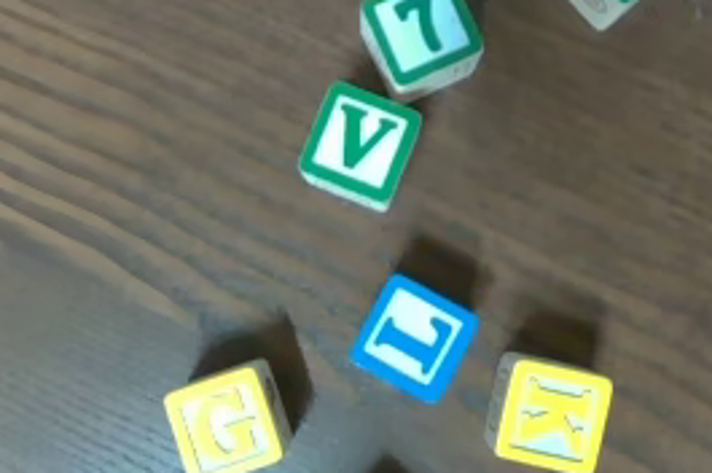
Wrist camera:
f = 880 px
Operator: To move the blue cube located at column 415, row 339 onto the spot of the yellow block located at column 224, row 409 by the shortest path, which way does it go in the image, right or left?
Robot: left
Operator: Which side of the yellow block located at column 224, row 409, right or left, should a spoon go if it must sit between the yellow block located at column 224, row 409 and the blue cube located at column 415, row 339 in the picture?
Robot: right
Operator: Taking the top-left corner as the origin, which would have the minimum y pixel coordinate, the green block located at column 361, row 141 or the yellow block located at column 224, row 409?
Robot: the green block
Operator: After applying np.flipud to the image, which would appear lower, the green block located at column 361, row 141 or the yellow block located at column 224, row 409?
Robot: the green block
